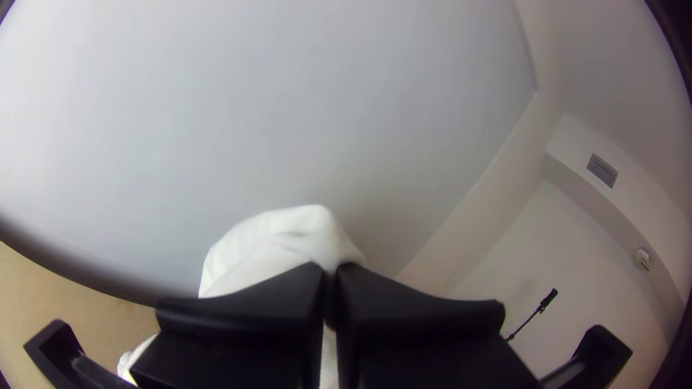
Q: distance camera pixel [479, 189]
Round it.
A: Around 86 cm.
Q: Estimate depth: pixel [327, 191]. Round it.
A: Around 55 cm.
Q: What's the spatial distance between pixel [339, 39] and pixel [327, 191]? Round it.
A: Around 32 cm.
Q: in the picture how much farther away pixel [430, 281] is than pixel [339, 39]
Round it.
A: Around 82 cm.
